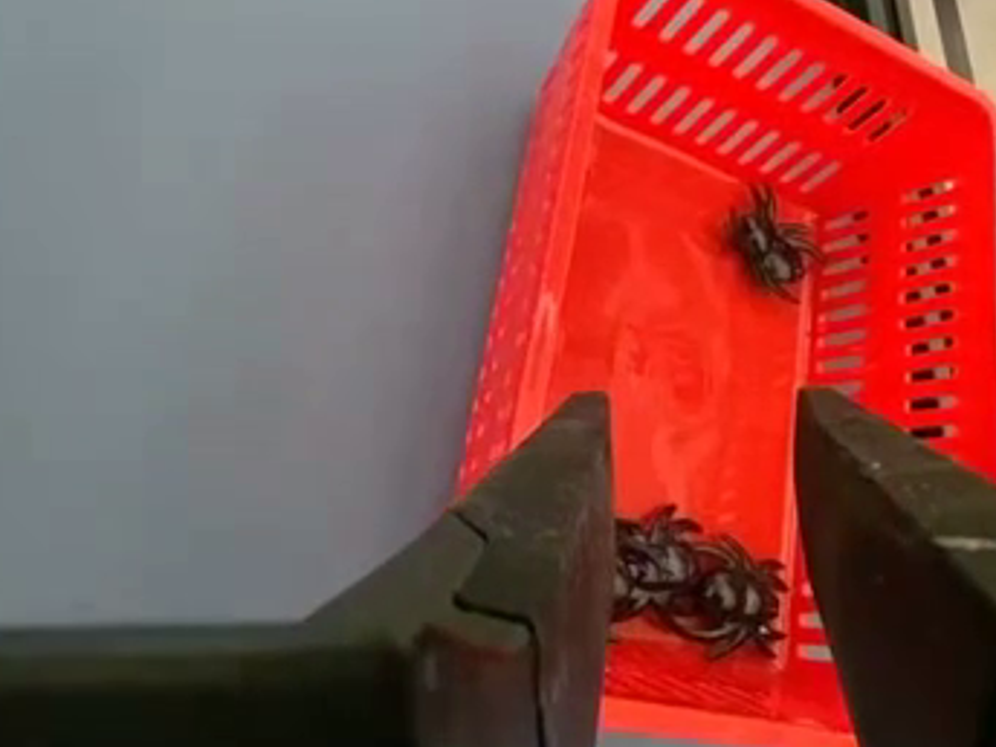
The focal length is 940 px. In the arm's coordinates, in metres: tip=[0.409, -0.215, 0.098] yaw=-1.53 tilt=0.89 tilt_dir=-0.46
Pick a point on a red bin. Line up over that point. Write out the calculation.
Red bin: at (725, 88)
Spot straight below the gripper: (408, 539)
Error right in the picture ≈ 0.058 m
Error up in the picture ≈ 0.107 m
Picture right, in the arm's axes = (cos(yaw), sin(yaw)) = (cos(-1.53), sin(-1.53)) = (0.041, -0.999)
Picture up, in the arm's axes = (-sin(yaw), cos(yaw)) = (0.999, 0.041)
Move = error right × picture right + error up × picture up = 0.058 × (0.041, -0.999) + 0.107 × (0.999, 0.041) = (0.109, -0.054) m
Goal = tip + move = (0.409, -0.215) + (0.109, -0.054) = (0.518, -0.269) m
Distance to move = √(0.109² + (-0.054)²) = 0.122 m
Lined up before moving (within 0.02 m)? 0.122 ≥ 0.02, so no
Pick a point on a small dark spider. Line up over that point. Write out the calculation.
Small dark spider: at (768, 241)
Spot straight below the gripper: (408, 539)
Error right in the picture ≈ 0.087 m
Error up in the picture ≈ 0.082 m
Picture right, in the arm's axes = (cos(yaw), sin(yaw)) = (cos(-1.53), sin(-1.53)) = (0.041, -0.999)
Picture up, in the arm's axes = (-sin(yaw), cos(yaw)) = (0.999, 0.041)
Move = error right × picture right + error up × picture up = 0.087 × (0.041, -0.999) + 0.082 × (0.999, 0.041) = (0.085, -0.084) m
Goal = tip + move = (0.409, -0.215) + (0.085, -0.084) = (0.494, -0.299) m
Distance to move = √(0.085² + (-0.084)²) = 0.120 m
Lined up before moving (within 0.02 m)? 0.120 ≥ 0.02, so no
